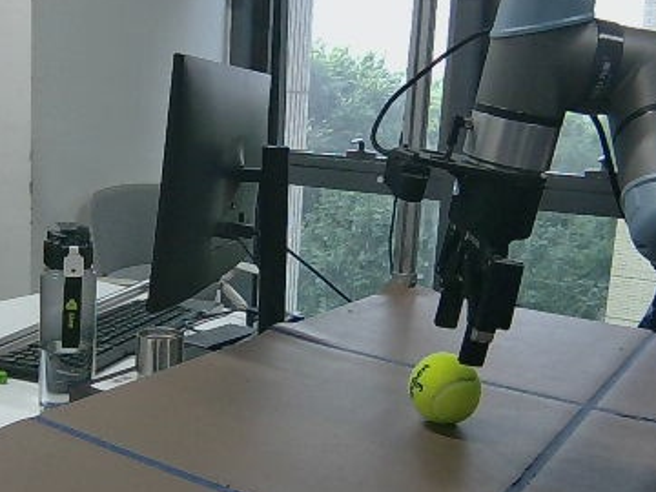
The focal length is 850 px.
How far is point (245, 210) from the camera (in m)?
1.357
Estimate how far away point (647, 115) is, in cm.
63.2
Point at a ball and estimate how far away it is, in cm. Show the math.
Position in the image: (441, 387)
Edge pixels: (409, 388), (480, 388)
Size in pixels = 480 − 409 = 71 px
Physical size ≈ 6.5 cm
Depth = focal length × physical size / size in pixels = 850 × 6.5 / 71 = 77.8 cm
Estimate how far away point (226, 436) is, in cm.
75.4
